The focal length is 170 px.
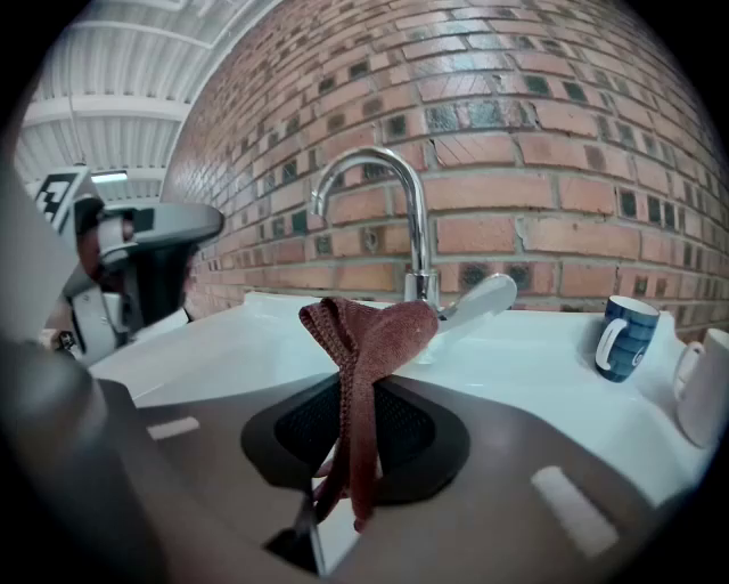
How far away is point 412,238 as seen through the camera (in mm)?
183

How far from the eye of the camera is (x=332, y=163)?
182 millimetres

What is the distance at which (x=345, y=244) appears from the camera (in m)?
0.30

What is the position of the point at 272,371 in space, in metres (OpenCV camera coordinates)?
(-0.148, 0.134, 0.247)

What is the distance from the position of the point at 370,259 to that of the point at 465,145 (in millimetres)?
230

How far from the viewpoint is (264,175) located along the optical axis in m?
0.36

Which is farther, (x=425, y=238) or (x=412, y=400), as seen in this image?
(x=425, y=238)

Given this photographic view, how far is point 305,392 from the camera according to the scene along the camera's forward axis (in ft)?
0.25

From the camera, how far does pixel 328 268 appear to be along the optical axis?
13.20 inches

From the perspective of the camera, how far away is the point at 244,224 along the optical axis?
441 mm

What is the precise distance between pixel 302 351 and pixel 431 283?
0.744ft

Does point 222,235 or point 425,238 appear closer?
point 425,238

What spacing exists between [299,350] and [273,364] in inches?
1.96

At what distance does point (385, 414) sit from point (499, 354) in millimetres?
191

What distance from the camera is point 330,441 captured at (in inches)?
3.21

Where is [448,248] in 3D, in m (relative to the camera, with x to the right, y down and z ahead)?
(0.123, -0.059, 0.231)

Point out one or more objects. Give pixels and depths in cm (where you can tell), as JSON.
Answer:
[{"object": "faucet", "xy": [417, 220], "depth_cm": 17.4}, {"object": "cloth", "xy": [382, 332]}]
